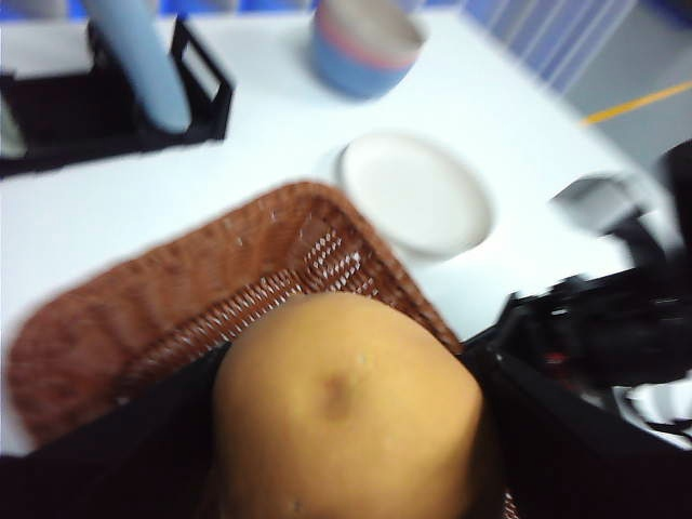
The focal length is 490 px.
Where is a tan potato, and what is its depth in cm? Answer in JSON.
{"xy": [346, 404], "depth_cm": 8.9}
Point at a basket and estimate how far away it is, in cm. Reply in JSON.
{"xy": [141, 315], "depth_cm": 31.7}
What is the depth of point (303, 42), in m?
0.752
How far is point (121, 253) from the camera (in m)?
0.439
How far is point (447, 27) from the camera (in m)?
0.980
